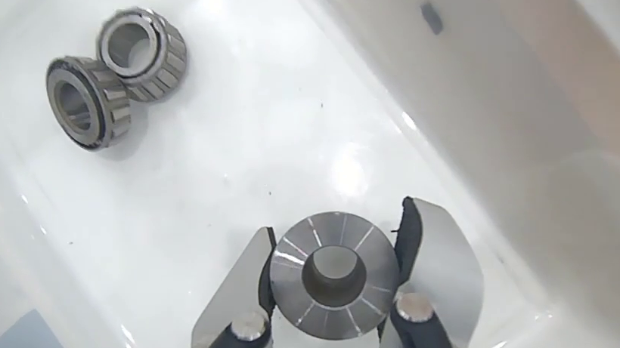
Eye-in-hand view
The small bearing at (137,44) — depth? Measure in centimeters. Roughly 15.9 cm.
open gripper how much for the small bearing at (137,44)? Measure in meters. Maybe 0.039 m.
